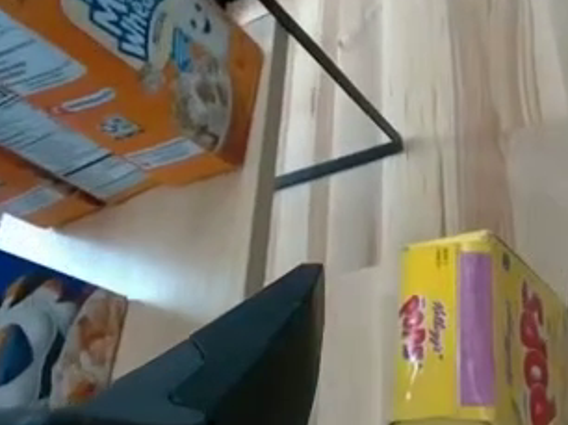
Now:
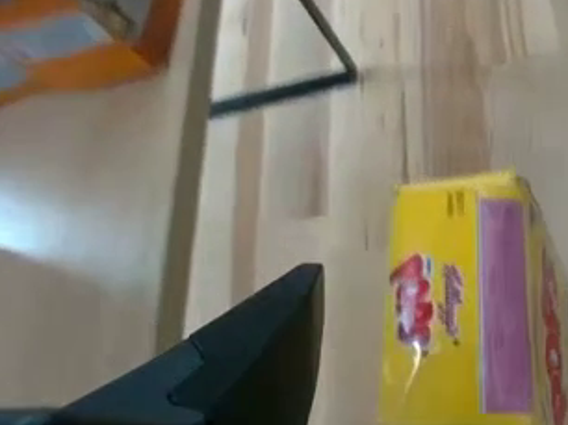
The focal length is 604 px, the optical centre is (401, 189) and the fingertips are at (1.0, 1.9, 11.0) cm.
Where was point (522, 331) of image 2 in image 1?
[488, 347]
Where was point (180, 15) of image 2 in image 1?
[251, 127]
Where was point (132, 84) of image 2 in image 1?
[218, 179]
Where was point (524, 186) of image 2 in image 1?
[495, 241]
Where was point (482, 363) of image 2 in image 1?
[458, 371]
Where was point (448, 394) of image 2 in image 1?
[434, 394]
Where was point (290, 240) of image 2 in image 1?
[350, 286]
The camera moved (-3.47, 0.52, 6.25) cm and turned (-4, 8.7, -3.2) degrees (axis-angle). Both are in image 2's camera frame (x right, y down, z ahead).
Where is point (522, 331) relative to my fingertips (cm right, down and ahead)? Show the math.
Match in image 1: (488, 347)
Lens distortion: small
Corrected for the turn = (488, 347) rotated by (4, -8.7, 3.2) degrees = (388, 303)
Disparity in x = 388 − 522 = -134 px
Pixels from centre = 388 − 401 = -13 px
Depth = (focal length × move right − pixels from centre × move ahead) / disparity = (604 × (-3.47) − (-13) × 6.25) / (-134) = (-2095.88 − (-81.25)) / (-134) = -2014.63 / (-134) = 15.0 cm
Right of the camera = (x − centre x) × depth / focal length = (522 − 401) × 15.0 / 604 = 3.0 cm
Down from the camera = (y − centre y) × depth / focal length = (331 − 189) × 15.0 / 604 = 3.5 cm
Offset = (right, down, depth) − fingertips = (3.0, 3.5, 15.0) − (1.0, 1.9, 11.0) = (2.0, 1.6, 4.0) cm
Would closing now pinch that exact spot? no
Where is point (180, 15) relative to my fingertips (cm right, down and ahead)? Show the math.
Match in image 1: (251, 127)
Lens distortion: small
Corrected for the turn = (251, 127) rotated by (4, -8.7, 3.2) degrees = (152, 68)
Disparity in y = 68 − 15 = 53 px
Pixels from centre = 68 − 189 = -121 px
Depth = (focal length × move down − pixels from centre × move ahead) / disparity = (604 × 0.52 − (-121) × 6.25) / 53 = (314.08 − (-756.25)) / 53 = 1070.33 / 53 = 20.2 cm
Right of the camera = (x − centre x) × depth / focal length = (180 − 401) × 20.2 / 604 = -7.4 cm
Down from the camera = (y − centre y) × depth / focal length = (15 − 189) × 20.2 / 604 = -5.8 cm
Offset = (right, down, depth) − fingertips = (-7.4, -5.8, 20.2) − (1.0, 1.9, 11.0) = (-8.4, -7.7, 9.2) cm
Would closing now pinch that exact spot? no
